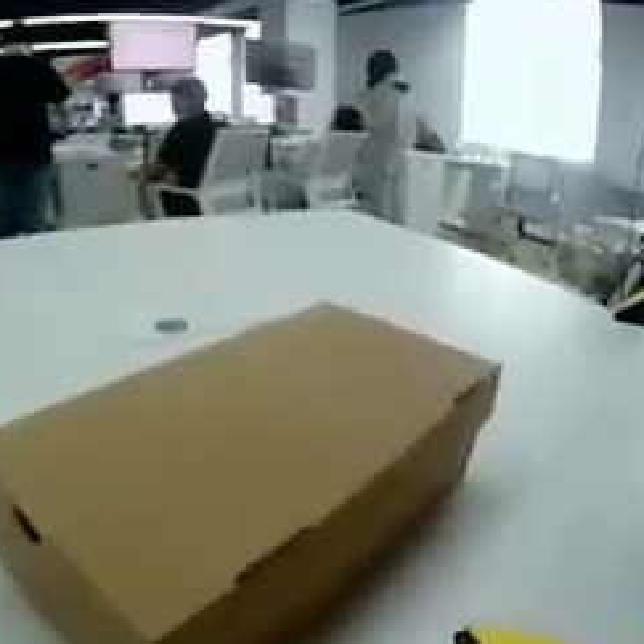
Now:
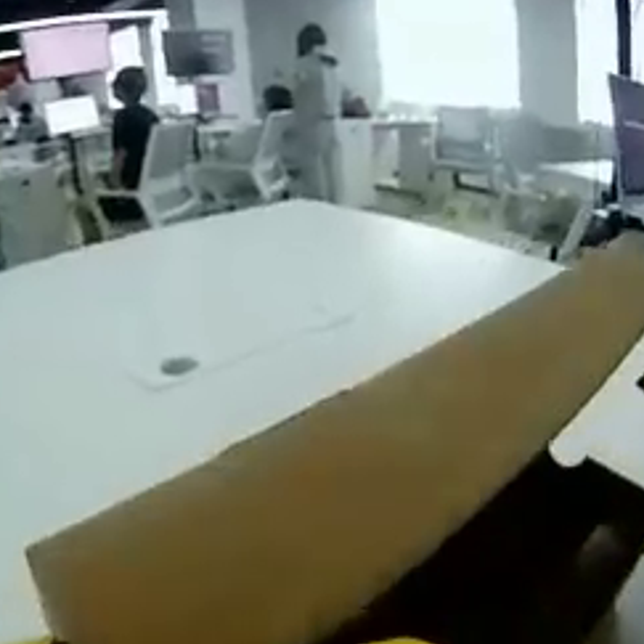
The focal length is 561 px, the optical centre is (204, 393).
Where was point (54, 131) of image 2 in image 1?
[129, 122]
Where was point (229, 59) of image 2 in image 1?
[310, 76]
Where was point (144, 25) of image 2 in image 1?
[237, 33]
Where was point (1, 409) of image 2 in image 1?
[0, 341]
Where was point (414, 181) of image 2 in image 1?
[480, 223]
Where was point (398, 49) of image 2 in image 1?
[481, 89]
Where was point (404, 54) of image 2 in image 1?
[486, 96]
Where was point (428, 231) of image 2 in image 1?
[461, 252]
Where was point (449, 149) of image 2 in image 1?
[517, 196]
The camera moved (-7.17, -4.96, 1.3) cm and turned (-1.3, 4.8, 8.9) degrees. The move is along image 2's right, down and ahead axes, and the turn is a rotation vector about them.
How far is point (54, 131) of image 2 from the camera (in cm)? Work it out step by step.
Same point in image 1: (129, 122)
Lens distortion: too large to triangulate
Depth ≈ 309.6 cm
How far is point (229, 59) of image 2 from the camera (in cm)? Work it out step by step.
Same point in image 1: (310, 76)
Lens distortion: too large to triangulate
Depth ≈ 359.4 cm
